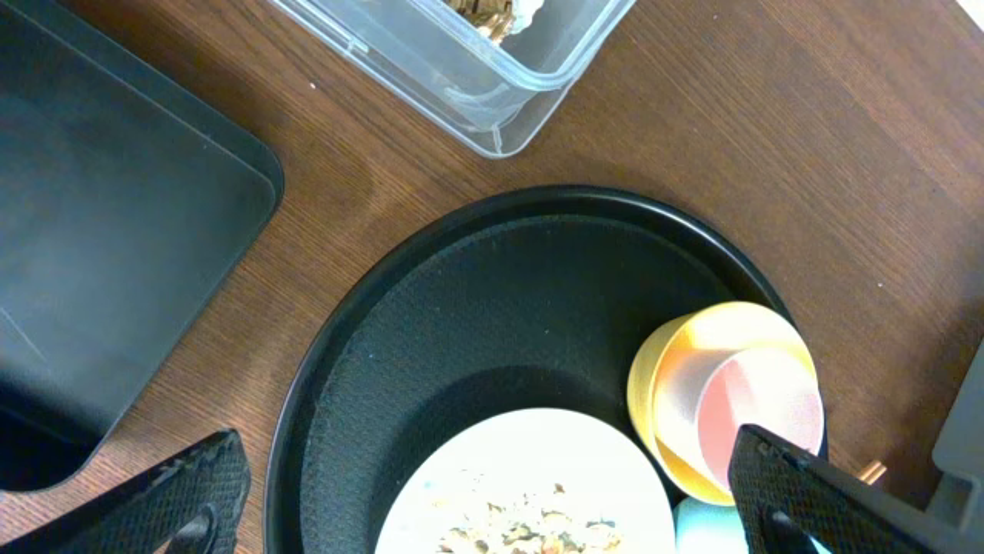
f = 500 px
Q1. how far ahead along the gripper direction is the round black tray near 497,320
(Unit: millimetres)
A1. 194 mm forward.

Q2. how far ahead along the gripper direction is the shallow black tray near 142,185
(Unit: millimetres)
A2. 184 mm forward.

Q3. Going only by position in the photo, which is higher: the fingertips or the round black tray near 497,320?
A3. In the photo, the round black tray near 497,320 appears higher than the fingertips.

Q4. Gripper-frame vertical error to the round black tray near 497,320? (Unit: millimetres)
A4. It's 87 mm down.

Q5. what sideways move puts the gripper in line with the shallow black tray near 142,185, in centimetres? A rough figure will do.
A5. 18 cm to the left, roughly.

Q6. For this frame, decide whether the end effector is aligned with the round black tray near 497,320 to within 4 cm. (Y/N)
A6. N

